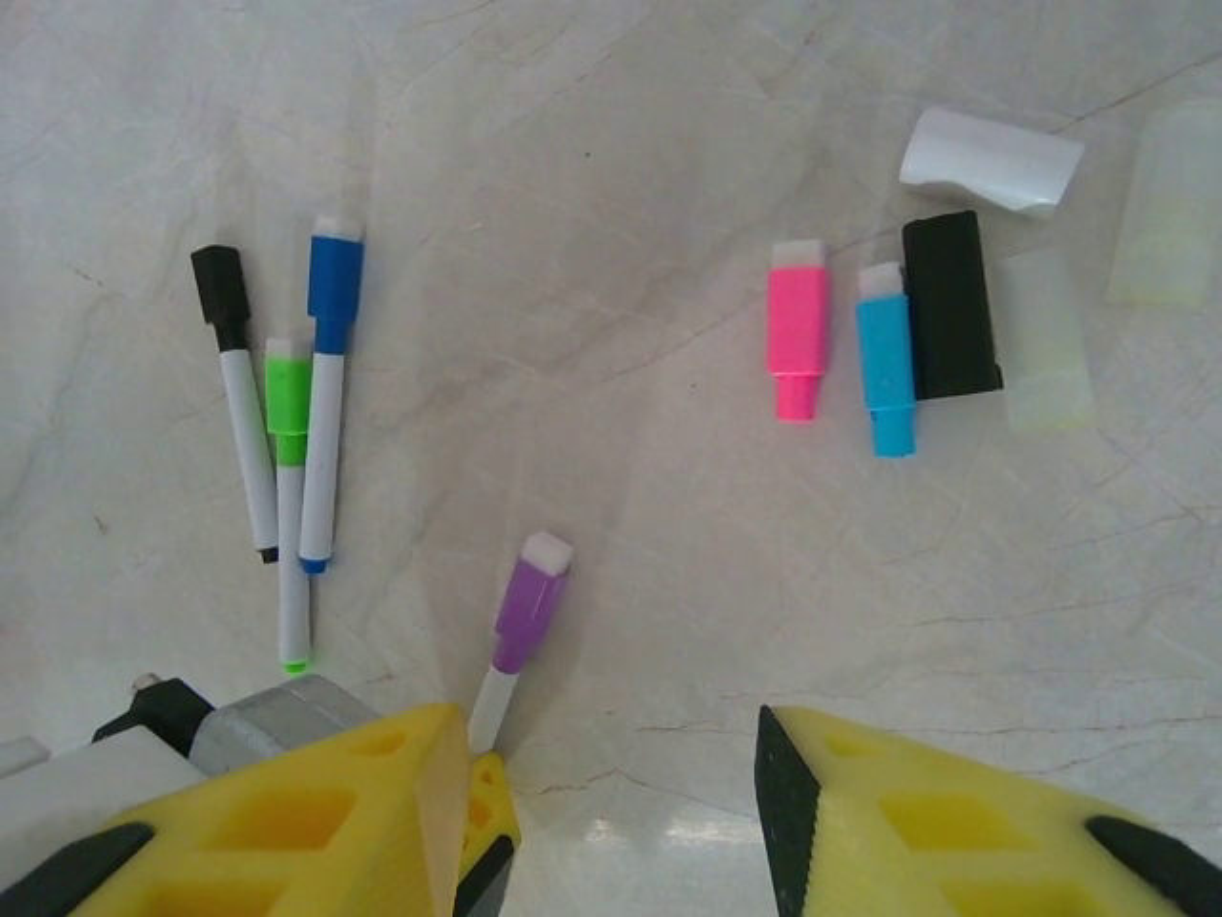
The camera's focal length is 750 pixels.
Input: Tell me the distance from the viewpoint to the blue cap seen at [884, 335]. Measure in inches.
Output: 6.3 inches
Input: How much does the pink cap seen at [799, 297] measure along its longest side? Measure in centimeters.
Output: 4.1 centimeters
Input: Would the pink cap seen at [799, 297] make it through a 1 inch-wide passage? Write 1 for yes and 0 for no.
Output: 1
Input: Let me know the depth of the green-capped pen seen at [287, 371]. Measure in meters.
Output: 0.237 meters
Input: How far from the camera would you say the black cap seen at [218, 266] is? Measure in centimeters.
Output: 24.9 centimeters
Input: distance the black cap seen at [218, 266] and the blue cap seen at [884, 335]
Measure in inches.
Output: 8.3 inches
